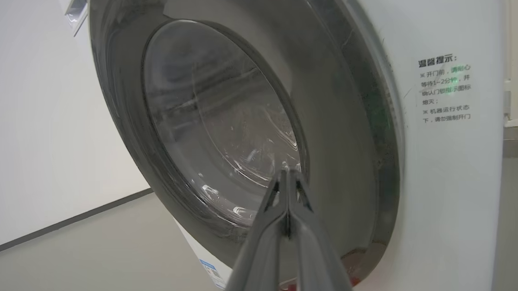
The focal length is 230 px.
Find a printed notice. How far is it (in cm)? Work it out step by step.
Pixel: (444, 87)
Edges: (441, 55), (447, 122)
Span in the image = sqrt((447 - 441)^2 + (122 - 55)^2) = 67 px
Real span: about 5.4 cm
Depth = focal length * real span / span in the image = 230 * 5.4 / 67 = 18.5 cm
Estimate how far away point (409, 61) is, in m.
0.185
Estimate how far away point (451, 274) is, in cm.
25.8
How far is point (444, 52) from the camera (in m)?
0.167
